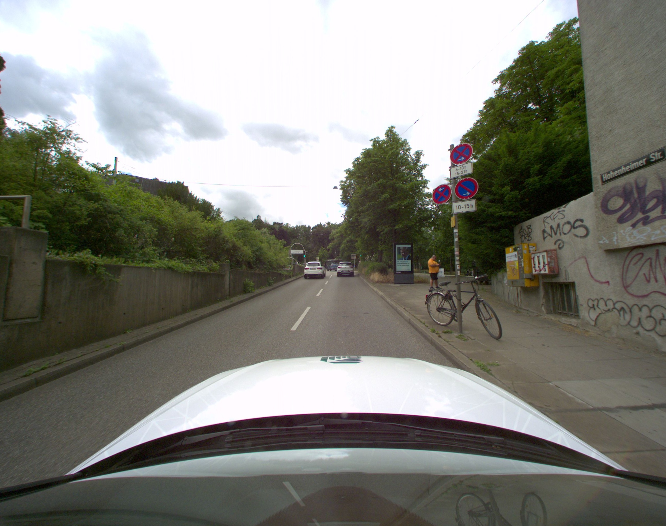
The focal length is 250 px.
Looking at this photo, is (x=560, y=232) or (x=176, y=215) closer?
(x=560, y=232)

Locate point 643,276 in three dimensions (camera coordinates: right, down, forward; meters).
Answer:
(4.31, 0.20, 3.51)

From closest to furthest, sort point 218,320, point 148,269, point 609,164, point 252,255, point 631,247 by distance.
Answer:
point 631,247 → point 609,164 → point 148,269 → point 218,320 → point 252,255

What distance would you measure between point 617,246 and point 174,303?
9158 millimetres

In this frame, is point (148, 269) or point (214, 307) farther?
point (214, 307)

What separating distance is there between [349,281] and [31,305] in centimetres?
1763

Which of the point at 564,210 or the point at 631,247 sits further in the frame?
the point at 564,210

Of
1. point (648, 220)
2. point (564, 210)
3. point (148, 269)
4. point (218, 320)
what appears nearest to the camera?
point (648, 220)

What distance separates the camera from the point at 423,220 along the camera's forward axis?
16757 mm

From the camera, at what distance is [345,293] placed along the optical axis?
12.5 m

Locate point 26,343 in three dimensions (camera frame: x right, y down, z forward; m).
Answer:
(-4.40, 1.14, 3.53)

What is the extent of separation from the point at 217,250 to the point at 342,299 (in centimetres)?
597

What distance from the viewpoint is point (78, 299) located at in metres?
4.22

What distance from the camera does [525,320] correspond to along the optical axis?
540cm

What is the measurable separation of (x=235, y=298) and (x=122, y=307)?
5.12 meters

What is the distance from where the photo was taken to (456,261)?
23583mm

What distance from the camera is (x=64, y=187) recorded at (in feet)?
17.6

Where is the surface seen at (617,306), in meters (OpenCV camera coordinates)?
(4.35, 0.69, 3.88)

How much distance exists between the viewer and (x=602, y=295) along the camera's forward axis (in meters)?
4.10

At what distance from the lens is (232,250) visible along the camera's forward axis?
12.0 meters

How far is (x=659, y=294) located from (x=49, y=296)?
870cm

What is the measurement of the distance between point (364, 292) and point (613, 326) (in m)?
9.20

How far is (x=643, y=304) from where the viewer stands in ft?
11.5
